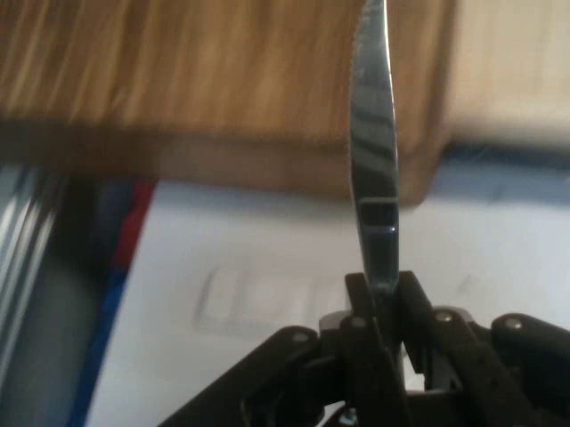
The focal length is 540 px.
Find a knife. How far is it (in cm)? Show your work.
Location: (371, 169)
Endpoints: (351, 172), (398, 170)
Size in pixels = sqrt((398 - 351)^2 + (172 - 170)^2) = 47 px
Actual size ≈ 1.4 cm
Depth = focal length * actual size / size in pixels = 540 * 1.4 / 47 = 16.1 cm
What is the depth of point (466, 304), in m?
0.421
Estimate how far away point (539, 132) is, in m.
0.378
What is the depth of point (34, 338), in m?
0.594
